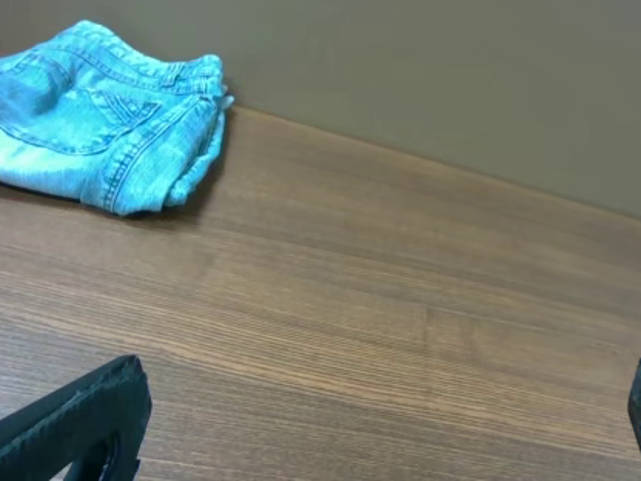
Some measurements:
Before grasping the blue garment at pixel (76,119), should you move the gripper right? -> no
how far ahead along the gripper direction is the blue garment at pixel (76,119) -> ~13.3 in
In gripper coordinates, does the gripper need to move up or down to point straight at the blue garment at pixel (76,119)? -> down
